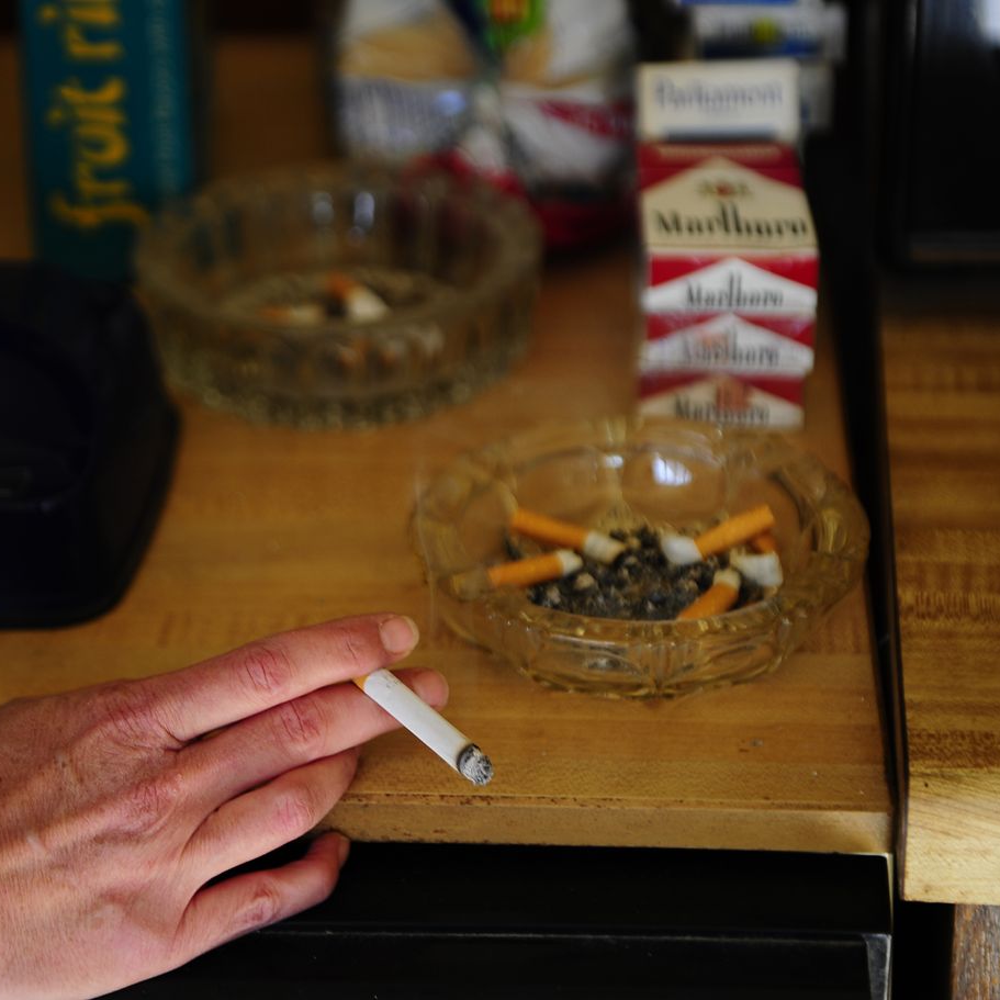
**Question:** Okay, and how long is the glass ashtray near (631,498)?
**Answer:** Roughly 140 mm.

**Question:** Where along the depth axis is the cigarette filter near (566,536), counting from the camera?
**Answer:** Roughly 789 mm.

**Question:** How wide is the white cigarette paper near (427,725), for grasping purposes?
**Answer:** Roughly 9 mm.

**Question:** width of the cigarette filter near (566,536)?
**Answer:** Roughly 7 mm.

**Question:** In the real world, how long is the cigarette filter near (566,536)?
**Answer:** Roughly 36 mm.

**Question:** Please tell me the depth of the white cigarette paper near (427,725) as seen from the camera.
**Answer:** Roughly 711 mm.

